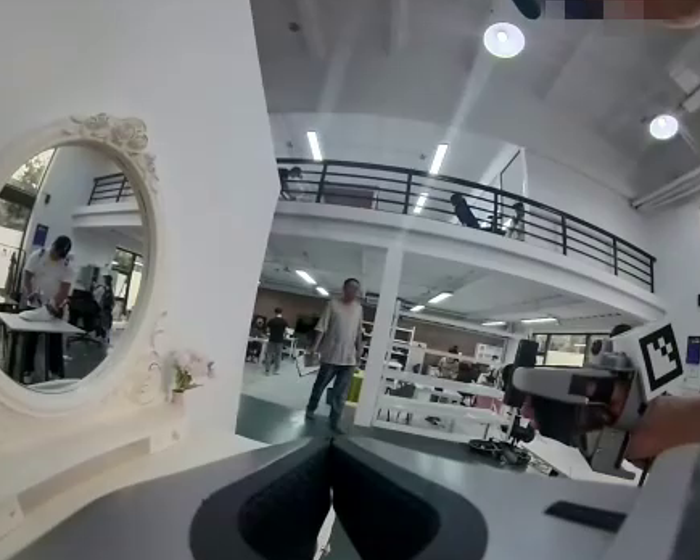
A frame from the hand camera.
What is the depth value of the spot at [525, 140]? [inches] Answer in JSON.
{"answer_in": 144.9}

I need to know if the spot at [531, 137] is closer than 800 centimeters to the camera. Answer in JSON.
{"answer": true}

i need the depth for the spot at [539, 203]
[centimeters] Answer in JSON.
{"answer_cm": 347.6}

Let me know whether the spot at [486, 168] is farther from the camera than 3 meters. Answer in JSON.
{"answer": true}

